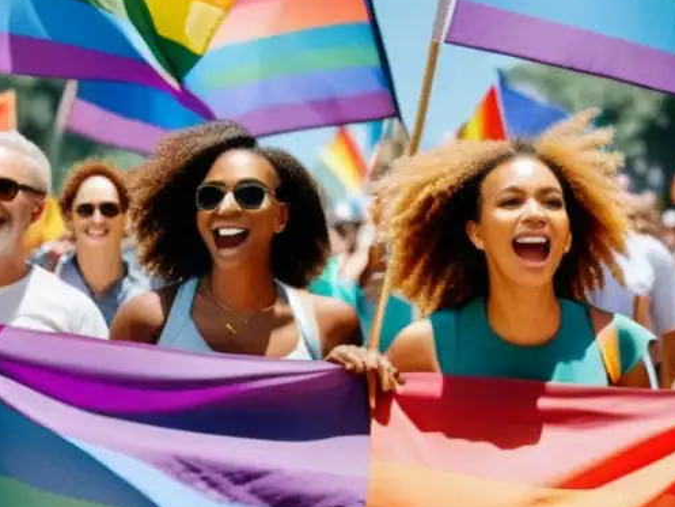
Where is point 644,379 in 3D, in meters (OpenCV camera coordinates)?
(0.75, 0.31, 3.68)

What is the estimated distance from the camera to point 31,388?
3.69 m

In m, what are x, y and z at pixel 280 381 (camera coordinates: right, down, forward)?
(-0.14, 0.31, 3.57)

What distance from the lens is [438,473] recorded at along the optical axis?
350cm

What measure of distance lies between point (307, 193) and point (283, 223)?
10.1 inches

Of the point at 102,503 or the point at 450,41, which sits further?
the point at 450,41

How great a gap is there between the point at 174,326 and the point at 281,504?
1.95 ft

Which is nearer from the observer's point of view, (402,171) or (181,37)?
(402,171)

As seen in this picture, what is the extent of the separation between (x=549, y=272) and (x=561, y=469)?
46cm

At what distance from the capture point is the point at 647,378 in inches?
145

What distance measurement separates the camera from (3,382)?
3.67 m

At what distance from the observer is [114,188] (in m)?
5.70

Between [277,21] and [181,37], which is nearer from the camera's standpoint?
[181,37]

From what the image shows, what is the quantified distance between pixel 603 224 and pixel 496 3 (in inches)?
31.9

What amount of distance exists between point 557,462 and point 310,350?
708mm

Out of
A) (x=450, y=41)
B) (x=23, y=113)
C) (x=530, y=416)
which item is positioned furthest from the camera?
(x=23, y=113)

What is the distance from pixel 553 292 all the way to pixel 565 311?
68 millimetres

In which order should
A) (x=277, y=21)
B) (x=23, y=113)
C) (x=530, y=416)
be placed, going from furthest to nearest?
(x=23, y=113) → (x=277, y=21) → (x=530, y=416)

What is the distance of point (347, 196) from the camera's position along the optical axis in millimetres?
17740

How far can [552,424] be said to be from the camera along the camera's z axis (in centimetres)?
350

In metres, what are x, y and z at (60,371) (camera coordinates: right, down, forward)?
(-0.70, 0.30, 3.68)

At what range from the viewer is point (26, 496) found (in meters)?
3.62

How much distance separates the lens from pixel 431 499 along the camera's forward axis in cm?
348
